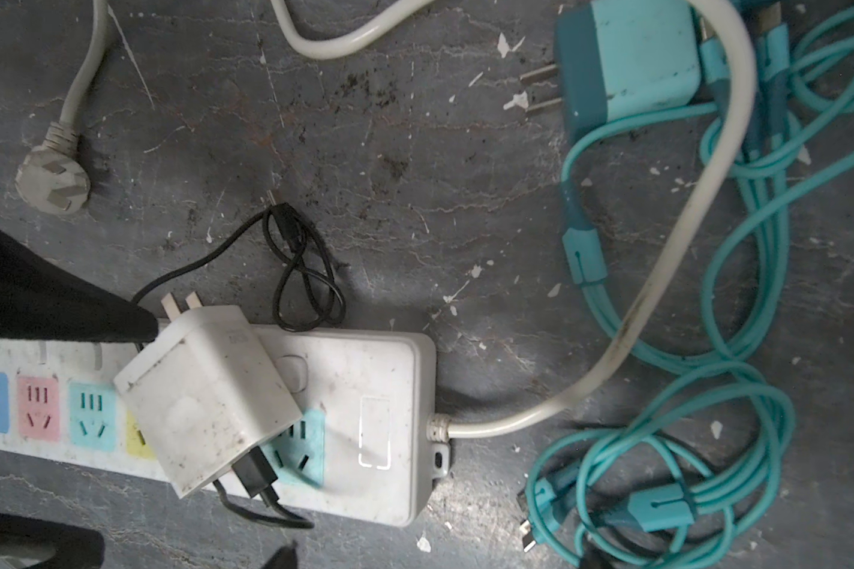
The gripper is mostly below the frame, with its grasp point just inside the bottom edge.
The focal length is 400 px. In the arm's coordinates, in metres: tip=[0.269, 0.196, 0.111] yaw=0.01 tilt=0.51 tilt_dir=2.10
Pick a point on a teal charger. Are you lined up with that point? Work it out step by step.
Teal charger: pixel (630, 63)
Spot straight below the gripper: (493, 441)
Gap right in the picture ≈ 0.053 m
Gap up in the picture ≈ 0.139 m
Picture right, in the arm's axes = (cos(yaw), sin(yaw)) = (cos(0.01), sin(0.01)) = (1.000, 0.010)
Picture up, in the arm's axes = (-sin(yaw), cos(yaw)) = (-0.010, 1.000)
Move = gap right · picture right + gap up · picture up = 0.053 · (1.000, 0.010) + 0.139 · (-0.010, 1.000) = (0.052, 0.140) m
Target = tip + move = (0.269, 0.196) + (0.052, 0.140) = (0.321, 0.336) m
Length of the move = √(0.052² + 0.140²) = 0.149 m
Lined up (within 0.02 m)? 0.149 ≥ 0.02, so no
